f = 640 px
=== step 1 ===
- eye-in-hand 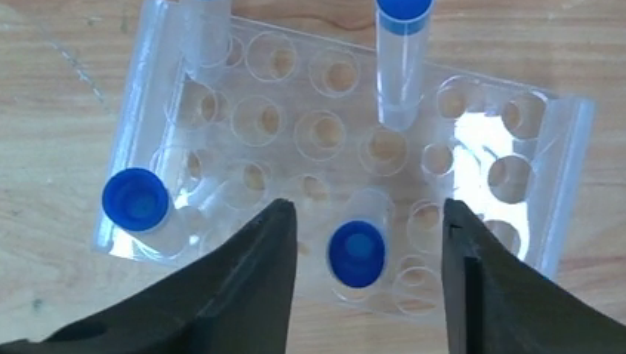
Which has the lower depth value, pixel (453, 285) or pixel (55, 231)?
Pixel (453, 285)
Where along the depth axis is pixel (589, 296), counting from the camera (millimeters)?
212 millimetres
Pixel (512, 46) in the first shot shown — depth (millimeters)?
208 millimetres
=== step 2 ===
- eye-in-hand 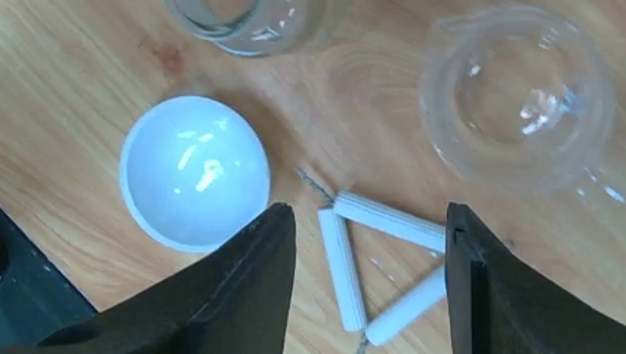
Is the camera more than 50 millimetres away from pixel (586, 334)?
Yes
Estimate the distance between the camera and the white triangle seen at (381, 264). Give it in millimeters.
278 millimetres
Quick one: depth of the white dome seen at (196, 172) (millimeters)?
278 millimetres
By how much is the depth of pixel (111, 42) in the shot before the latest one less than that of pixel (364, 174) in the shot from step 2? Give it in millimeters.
50 millimetres
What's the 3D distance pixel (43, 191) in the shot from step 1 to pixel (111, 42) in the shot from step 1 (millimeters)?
56 millimetres
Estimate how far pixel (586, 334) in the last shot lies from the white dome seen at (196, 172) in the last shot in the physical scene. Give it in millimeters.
222 millimetres
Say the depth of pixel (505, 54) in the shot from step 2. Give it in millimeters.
247 millimetres
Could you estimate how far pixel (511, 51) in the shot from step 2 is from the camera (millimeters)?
246 millimetres
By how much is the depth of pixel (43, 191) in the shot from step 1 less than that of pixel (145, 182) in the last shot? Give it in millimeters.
52 millimetres
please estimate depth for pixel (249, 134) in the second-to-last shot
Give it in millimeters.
220 millimetres
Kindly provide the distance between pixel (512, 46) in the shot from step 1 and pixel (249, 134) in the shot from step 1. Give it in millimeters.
94 millimetres
